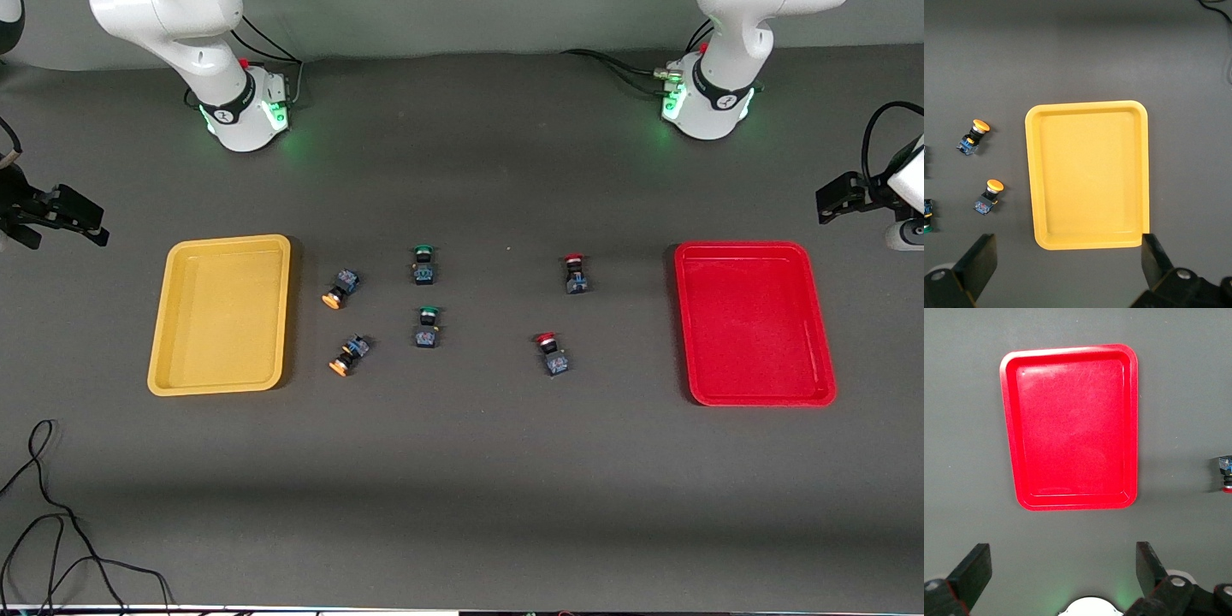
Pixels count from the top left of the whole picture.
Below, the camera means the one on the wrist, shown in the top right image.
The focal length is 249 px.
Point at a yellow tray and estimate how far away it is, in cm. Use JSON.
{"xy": [1088, 173], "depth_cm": 58.1}
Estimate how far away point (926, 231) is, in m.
0.598
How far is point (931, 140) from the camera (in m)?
0.586
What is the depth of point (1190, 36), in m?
0.535
